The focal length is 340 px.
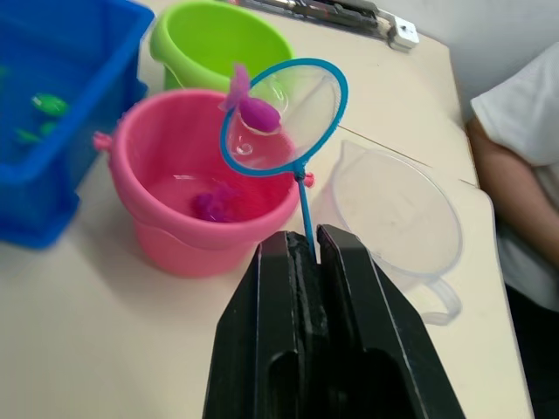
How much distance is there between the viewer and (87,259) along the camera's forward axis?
23.0cm

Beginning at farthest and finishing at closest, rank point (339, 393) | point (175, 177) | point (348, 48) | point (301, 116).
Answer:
point (348, 48) → point (175, 177) → point (301, 116) → point (339, 393)

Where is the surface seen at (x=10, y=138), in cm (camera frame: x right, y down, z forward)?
(-20.2, -5.2, 25.3)

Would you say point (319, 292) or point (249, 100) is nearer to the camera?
point (319, 292)

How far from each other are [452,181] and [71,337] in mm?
443

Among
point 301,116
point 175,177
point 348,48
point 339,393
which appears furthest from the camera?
point 348,48

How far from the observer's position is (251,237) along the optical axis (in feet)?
0.62

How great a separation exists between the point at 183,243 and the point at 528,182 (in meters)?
0.56

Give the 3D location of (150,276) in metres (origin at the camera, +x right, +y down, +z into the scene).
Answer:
(-0.090, 0.048, 0.238)

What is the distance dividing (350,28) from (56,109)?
1.625ft

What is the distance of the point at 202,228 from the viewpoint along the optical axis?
17.7 cm

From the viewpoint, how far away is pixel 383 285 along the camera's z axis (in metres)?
0.07

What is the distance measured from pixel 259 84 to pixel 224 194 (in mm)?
96

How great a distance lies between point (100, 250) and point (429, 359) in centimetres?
23.3

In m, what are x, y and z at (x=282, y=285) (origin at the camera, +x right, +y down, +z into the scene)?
(0.001, 0.015, 0.066)

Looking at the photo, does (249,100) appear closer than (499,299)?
Yes

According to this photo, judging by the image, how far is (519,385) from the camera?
290mm

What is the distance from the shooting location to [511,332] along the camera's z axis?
0.32 m

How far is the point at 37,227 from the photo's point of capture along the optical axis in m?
0.22

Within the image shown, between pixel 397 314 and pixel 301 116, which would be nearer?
pixel 397 314

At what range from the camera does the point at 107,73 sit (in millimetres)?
221

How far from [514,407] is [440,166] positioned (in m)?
0.28

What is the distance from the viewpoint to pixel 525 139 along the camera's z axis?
1.737 ft
